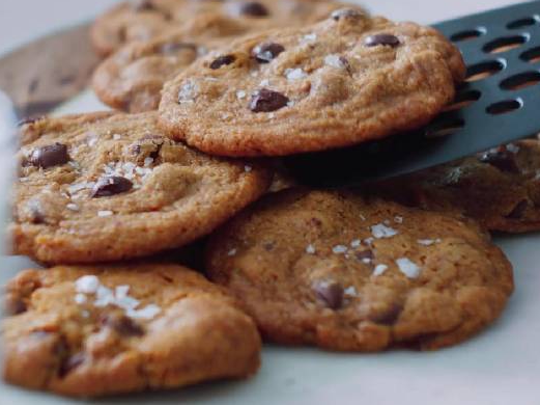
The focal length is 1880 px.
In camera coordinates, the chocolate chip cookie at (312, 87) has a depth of 48 cm.
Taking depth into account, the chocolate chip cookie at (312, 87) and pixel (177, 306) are 8 cm apart.
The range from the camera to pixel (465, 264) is 45 cm.
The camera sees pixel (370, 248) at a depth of 46 cm.
